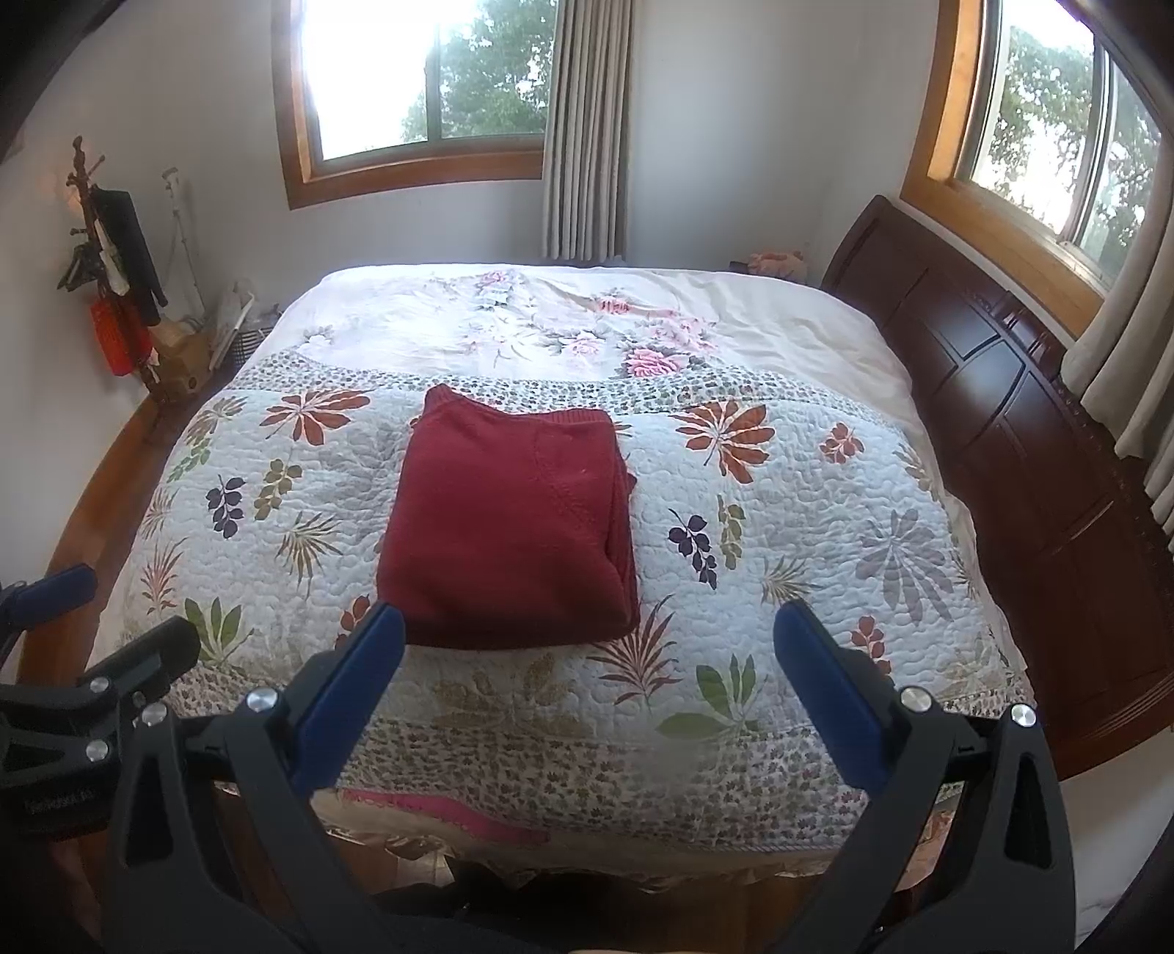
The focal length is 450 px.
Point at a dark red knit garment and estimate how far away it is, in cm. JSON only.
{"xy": [507, 544], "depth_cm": 54.7}
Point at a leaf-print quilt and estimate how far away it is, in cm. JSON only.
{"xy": [666, 740], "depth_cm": 54.3}
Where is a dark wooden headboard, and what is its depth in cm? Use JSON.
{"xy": [955, 323], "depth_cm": 93.7}
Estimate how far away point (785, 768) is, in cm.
52.4
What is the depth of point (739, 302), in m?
1.402
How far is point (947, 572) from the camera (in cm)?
61.9
